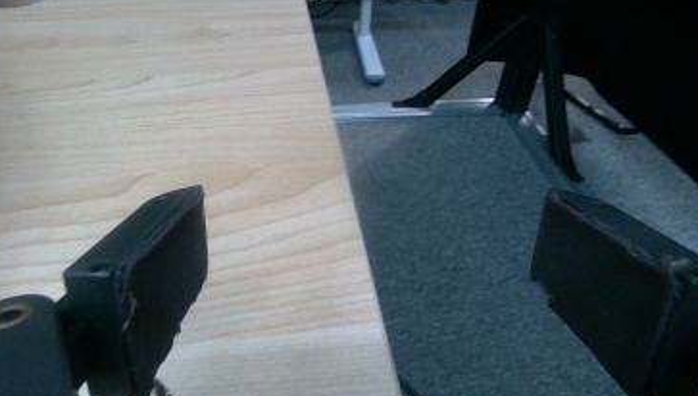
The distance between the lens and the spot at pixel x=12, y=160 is 7.4 inches.
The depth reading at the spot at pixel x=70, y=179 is 7.1 inches.
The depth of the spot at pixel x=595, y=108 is 54.4 inches.
